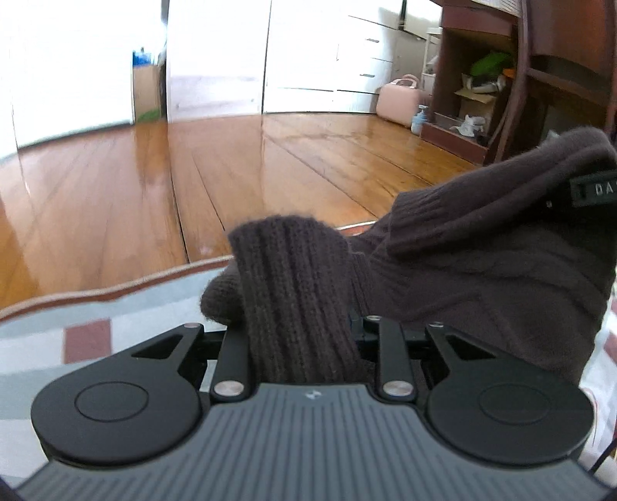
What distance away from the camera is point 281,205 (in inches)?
21.02

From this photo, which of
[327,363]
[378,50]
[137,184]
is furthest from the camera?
[378,50]

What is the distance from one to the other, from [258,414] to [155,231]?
45.5 cm

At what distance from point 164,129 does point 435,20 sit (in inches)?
69.49

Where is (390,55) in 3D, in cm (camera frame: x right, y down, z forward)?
(44.3, -116.2, 137.3)

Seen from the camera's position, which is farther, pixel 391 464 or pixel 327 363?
pixel 327 363

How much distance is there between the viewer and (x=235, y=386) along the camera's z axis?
6.7 centimetres

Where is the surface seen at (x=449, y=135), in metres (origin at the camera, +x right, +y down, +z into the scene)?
(0.557, -0.481, 1.030)

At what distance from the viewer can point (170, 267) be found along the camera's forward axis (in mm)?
367

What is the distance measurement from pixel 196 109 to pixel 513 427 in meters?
1.389

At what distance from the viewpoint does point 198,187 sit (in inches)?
22.29

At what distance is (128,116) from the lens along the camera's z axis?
1030mm

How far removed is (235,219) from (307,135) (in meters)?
0.602

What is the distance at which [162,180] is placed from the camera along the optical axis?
1.923 ft

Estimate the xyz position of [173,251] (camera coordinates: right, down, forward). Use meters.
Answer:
(-0.212, 0.000, 0.394)

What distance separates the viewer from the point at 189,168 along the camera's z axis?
0.649 m

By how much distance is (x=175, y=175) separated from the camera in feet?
1.998

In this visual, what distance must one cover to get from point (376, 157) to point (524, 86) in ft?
2.082

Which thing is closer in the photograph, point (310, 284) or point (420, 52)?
point (310, 284)

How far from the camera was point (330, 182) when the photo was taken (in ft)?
2.122

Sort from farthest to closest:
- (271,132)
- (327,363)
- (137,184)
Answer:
(271,132) > (137,184) > (327,363)

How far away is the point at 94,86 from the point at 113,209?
990 mm

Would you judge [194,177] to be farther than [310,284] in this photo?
Yes
